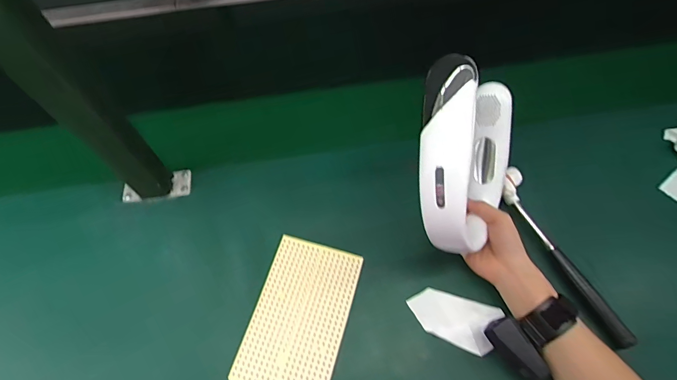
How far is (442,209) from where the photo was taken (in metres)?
0.380

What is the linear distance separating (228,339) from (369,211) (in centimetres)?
25.8

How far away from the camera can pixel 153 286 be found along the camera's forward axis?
1.630 ft

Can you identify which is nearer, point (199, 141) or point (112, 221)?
point (112, 221)

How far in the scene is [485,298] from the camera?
1.556 feet

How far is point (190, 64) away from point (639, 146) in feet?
2.424

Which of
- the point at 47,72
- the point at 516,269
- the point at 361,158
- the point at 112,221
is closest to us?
the point at 47,72

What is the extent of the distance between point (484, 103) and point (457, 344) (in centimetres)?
29.4

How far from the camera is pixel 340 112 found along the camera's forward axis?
2.152 feet

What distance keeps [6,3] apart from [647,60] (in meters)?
0.681

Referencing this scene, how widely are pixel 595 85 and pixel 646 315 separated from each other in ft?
1.235

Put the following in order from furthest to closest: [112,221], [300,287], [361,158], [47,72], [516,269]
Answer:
[361,158] > [112,221] > [300,287] > [516,269] > [47,72]

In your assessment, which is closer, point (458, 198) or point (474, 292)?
point (458, 198)

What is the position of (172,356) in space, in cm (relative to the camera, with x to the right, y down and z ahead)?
(-19.6, 19.7, 45.2)

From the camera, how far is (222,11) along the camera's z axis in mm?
663

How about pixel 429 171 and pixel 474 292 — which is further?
pixel 474 292

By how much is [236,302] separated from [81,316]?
0.628ft

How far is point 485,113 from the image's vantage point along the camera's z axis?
48.9 cm

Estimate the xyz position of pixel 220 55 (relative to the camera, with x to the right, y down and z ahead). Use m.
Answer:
(-0.211, -0.241, 0.687)

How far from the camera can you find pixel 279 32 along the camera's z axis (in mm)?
656

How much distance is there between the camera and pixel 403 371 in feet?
1.494

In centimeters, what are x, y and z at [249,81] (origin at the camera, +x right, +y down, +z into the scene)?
(-16.1, -19.7, 69.6)

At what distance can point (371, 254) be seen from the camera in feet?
1.733
